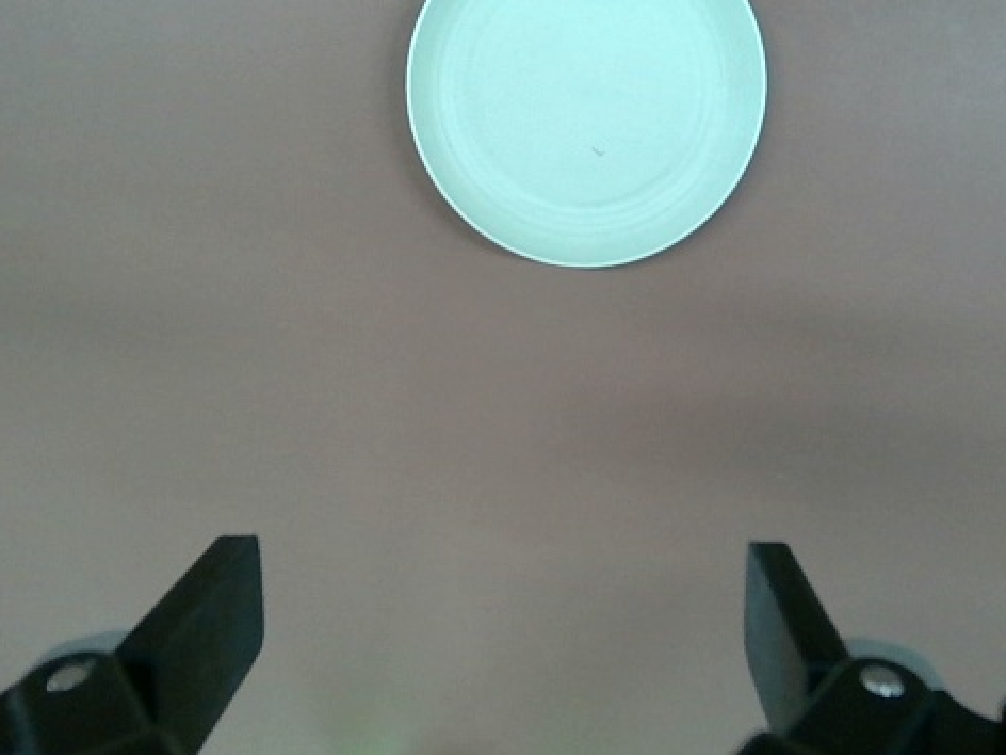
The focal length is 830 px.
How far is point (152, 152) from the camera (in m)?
0.54
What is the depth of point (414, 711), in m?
0.64
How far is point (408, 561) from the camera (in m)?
0.61
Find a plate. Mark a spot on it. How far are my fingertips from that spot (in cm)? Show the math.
Where the fingertips would meet: at (511, 559), depth ~ 16.4 cm
Plate: at (587, 52), depth ~ 53.2 cm
Ahead = object depth - fingertip depth = 53.2 - 16.4 = 36.8 cm
Right of the fingertips ~ 2.4 cm
Down from the fingertips ~ -19.3 cm
Straight-line distance = sqrt(ahead**2 + right**2 + down**2) = sqrt(36.8**2 + 2.4**2 + (-19.3)**2) = 41.6 cm
